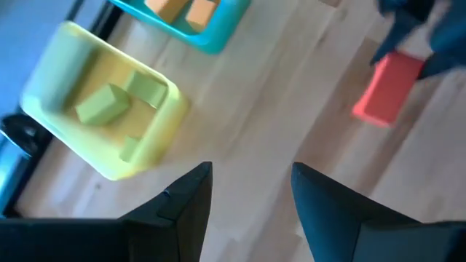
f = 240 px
(1) Select right or left: which side of the gripper is the green cube @ x=105, y=105 on in the image?
1: left
2: right
Solution: 1
(2) in this photo, which way does the yellow bin @ x=81, y=65 have to slide to end up at the teal bin @ x=209, y=40: right or left?
1: right
2: left
Solution: 1
(3) Relative to the photo, should the green cube @ x=105, y=105 be pushed down or up so it arrives at the yellow bin @ x=81, y=65?
1: up
2: down
Solution: 1
(4) To get the green cube @ x=105, y=105 onto the teal bin @ x=209, y=40, is the required image direction down or up?
1: up
2: down
Solution: 1
